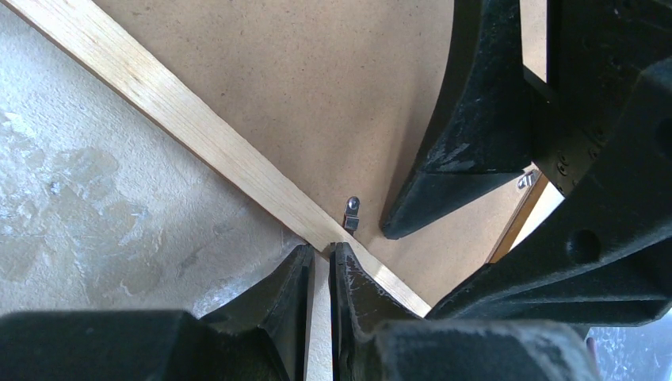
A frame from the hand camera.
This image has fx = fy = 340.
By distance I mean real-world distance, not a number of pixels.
1. How much distance lies between pixel <127, 235> and pixel <335, 220>, point to point?
84 mm
2. Tell me which of pixel <127, 235> and pixel <335, 220> sits nearer to the lens.
Pixel <127, 235>
3. distance camera pixel <108, 115>
114 mm
